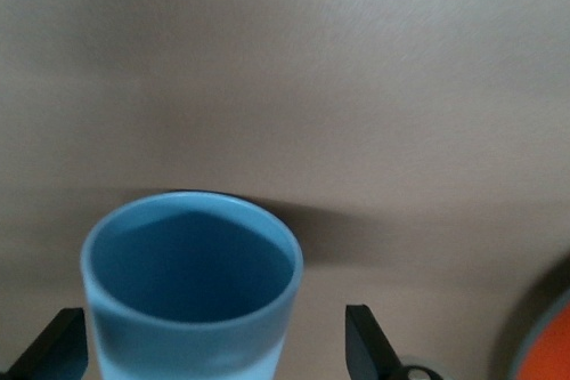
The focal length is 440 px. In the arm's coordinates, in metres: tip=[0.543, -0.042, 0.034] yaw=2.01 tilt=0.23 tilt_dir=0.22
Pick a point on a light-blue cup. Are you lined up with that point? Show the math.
Light-blue cup: pixel (193, 272)
Going straight down, the gripper lands at: (216, 314)
Error right in the image ~ -0.013 m
Error up in the image ~ -0.003 m
Image right, in the arm's axes = (cos(yaw), sin(yaw)) = (cos(2.01), sin(2.01)) = (-0.425, 0.905)
Image up, in the arm's axes = (-sin(yaw), cos(yaw)) = (-0.905, -0.425)
Move = error right * image right + error up * image up = -0.013 * (-0.425, 0.905) + (-0.003) * (-0.905, -0.425) = (0.008, -0.010) m
New position = tip + move = (0.543, -0.042) + (0.008, -0.010) = (0.551, -0.052) m
Length of the move = sqrt(0.008**2 + (-0.010)**2) = 0.013 m
Lined up (within 0.02 m)? 0.013 < 0.02, so yes
